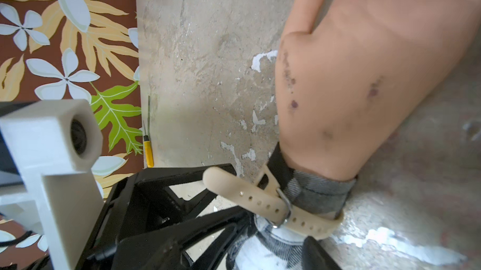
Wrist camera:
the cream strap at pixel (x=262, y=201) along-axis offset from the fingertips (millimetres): 14
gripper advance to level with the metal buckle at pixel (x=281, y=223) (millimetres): 11
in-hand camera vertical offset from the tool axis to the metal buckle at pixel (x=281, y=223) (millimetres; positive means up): 5
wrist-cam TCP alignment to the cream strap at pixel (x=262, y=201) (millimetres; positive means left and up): (-12, 17)
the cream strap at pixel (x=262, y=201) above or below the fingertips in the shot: above
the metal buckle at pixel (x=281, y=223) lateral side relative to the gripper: right
